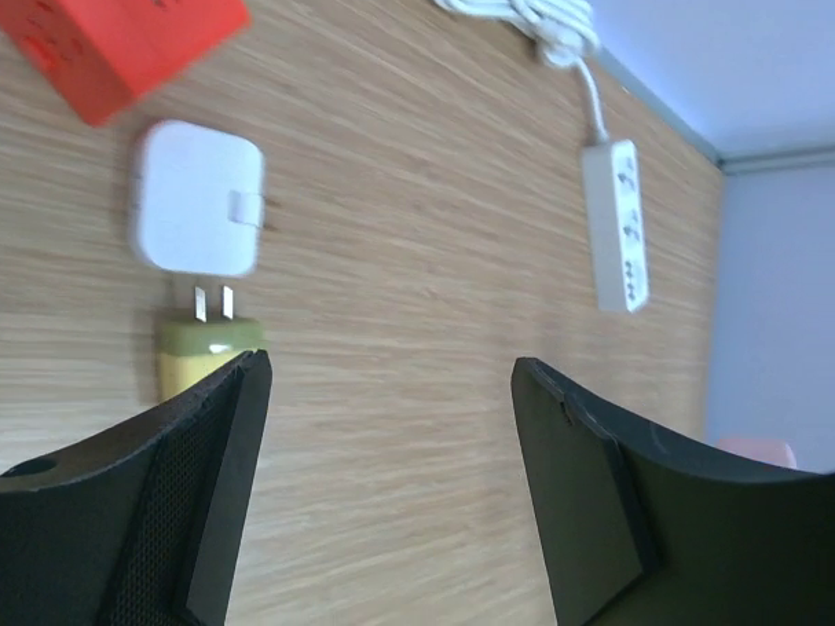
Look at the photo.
To get my fingers lined up with the white power strip near (x=615, y=229), which way and how far do I move sideways (metres)? Roughly is fine.
=> right by 0.20
How far is the red cube socket near (x=105, y=26) from the end effector fingertips (metres)? Roughly is fine. Number only.
=> 0.14
Would a move to the left bring the gripper in line with the white block near (x=197, y=197)? (yes/no)
=> Yes
How distant is the yellow plug near (x=212, y=344) from the gripper fingertips (metres)? Roughly is fine. Number only.
=> 0.12
Is the gripper going to be short of the white power strip near (x=615, y=229) even after moving 0.5 m in the direction it points? (yes/no)
=> No
How far ahead along the tool axis is the white block near (x=197, y=197) from the TCP (metres)? Roughly is fine. Number only.
=> 0.11
